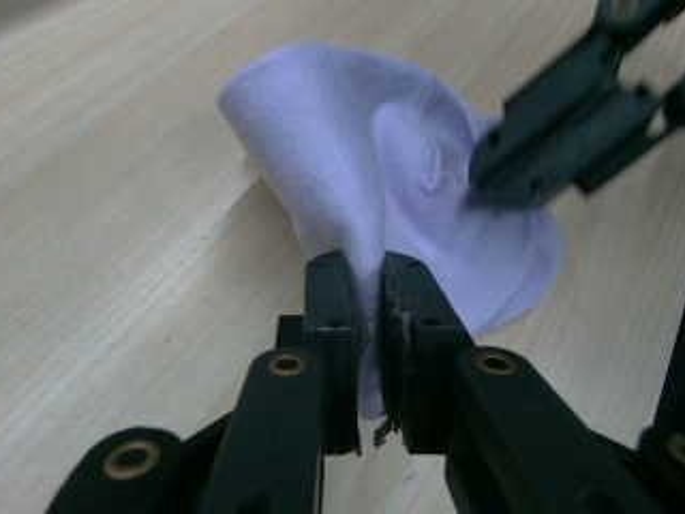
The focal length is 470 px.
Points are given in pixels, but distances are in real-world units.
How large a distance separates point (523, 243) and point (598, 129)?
3.3 centimetres

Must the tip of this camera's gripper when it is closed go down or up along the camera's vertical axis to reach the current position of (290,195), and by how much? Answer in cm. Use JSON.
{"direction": "up", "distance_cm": 2.0}

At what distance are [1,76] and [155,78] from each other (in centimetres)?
4.4

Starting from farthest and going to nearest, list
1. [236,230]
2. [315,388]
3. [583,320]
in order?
[583,320] → [236,230] → [315,388]

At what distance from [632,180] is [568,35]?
0.268 feet

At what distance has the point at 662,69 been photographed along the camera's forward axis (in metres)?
0.232

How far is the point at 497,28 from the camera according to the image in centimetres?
21.1

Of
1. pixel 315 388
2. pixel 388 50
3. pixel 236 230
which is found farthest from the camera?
pixel 388 50

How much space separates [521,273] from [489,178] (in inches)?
1.07

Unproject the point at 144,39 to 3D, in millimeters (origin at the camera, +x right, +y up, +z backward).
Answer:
(-67, 74, -155)

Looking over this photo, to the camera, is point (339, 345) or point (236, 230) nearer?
point (339, 345)

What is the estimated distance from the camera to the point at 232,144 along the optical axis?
14.8 centimetres

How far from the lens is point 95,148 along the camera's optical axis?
0.440ft

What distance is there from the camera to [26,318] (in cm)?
11.1

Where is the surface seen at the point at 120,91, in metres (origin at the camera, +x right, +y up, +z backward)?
(-0.070, 0.053, -0.144)

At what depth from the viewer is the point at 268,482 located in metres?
0.048

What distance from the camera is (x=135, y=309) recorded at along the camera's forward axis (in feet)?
0.392

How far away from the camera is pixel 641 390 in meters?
0.151

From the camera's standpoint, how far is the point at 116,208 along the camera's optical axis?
129 millimetres

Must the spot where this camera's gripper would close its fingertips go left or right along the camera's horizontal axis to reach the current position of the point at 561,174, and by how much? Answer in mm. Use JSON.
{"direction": "right", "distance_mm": 45}

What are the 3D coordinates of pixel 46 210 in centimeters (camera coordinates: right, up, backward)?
(-8.1, 1.3, -12.3)

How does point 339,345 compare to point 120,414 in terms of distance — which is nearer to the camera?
point 339,345

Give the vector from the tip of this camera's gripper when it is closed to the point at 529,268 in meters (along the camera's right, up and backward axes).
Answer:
(0.045, 0.004, -0.013)

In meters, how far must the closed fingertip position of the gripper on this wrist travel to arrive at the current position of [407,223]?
0.021

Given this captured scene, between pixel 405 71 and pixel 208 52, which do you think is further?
pixel 208 52

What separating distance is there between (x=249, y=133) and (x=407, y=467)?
9.2cm

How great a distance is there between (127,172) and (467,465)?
0.390ft
